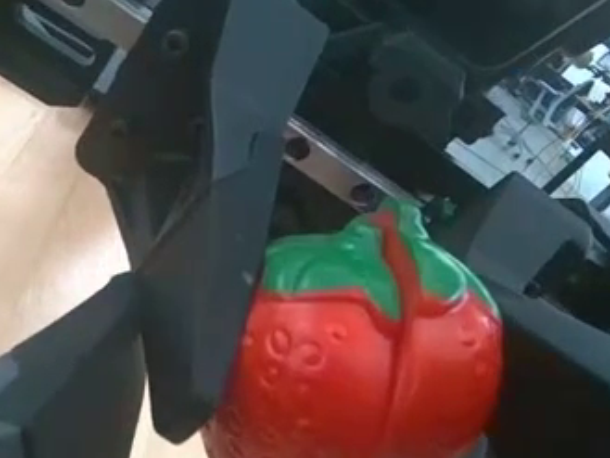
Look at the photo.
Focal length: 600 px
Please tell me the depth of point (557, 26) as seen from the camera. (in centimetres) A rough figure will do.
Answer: 14 cm
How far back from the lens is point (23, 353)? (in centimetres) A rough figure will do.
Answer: 7 cm
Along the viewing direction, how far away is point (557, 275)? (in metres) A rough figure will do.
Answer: 0.15 m
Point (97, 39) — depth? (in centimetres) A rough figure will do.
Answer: 14 cm
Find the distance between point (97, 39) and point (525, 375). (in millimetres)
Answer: 116 mm
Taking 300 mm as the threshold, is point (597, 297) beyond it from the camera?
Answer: no
